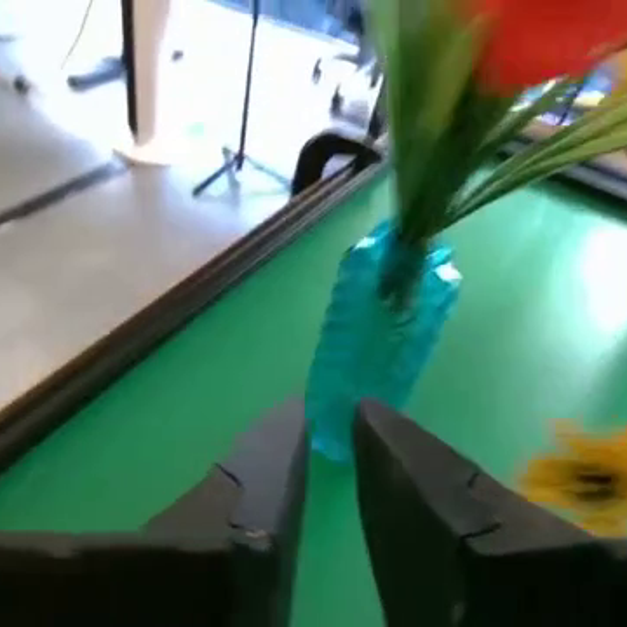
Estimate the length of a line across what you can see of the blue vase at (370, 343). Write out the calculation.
True size ≈ 5.0 cm
Edge pixels: (324, 322), (422, 368)
Size in the image = √((422 − 324)² + (368 − 322)²) = 108 px
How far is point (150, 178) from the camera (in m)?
2.44
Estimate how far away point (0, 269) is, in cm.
187.1
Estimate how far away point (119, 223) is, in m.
2.15
